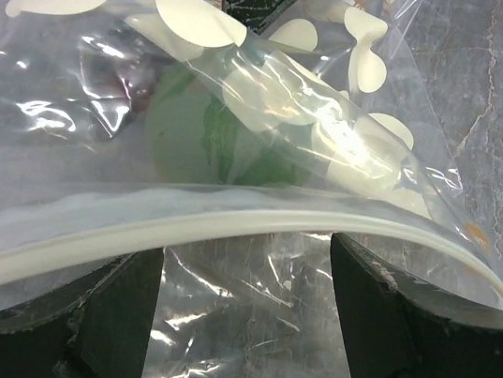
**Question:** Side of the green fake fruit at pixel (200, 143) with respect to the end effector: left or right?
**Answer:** left

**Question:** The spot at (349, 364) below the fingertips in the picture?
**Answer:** yes

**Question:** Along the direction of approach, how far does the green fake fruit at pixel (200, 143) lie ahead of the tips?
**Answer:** approximately 0.020 m

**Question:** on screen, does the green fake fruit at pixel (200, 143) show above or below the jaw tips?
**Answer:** above

